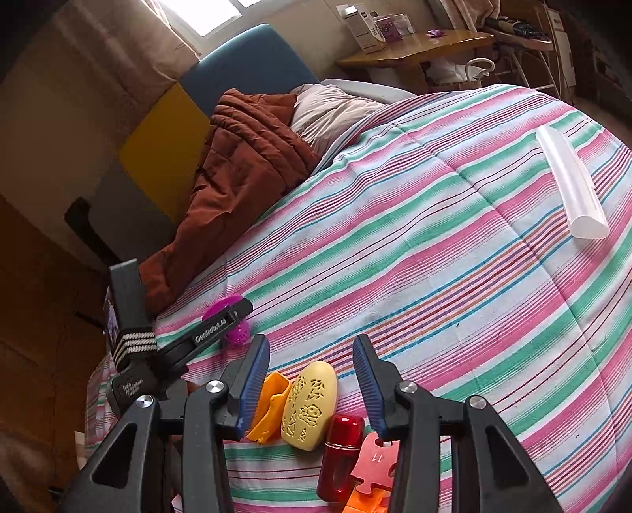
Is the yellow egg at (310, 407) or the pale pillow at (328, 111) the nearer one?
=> yellow egg
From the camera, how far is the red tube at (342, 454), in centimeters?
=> 13
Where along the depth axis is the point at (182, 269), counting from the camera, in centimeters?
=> 36
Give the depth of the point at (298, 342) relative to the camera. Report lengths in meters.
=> 0.22
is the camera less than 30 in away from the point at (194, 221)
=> yes
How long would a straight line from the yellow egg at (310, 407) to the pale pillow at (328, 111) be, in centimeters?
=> 49
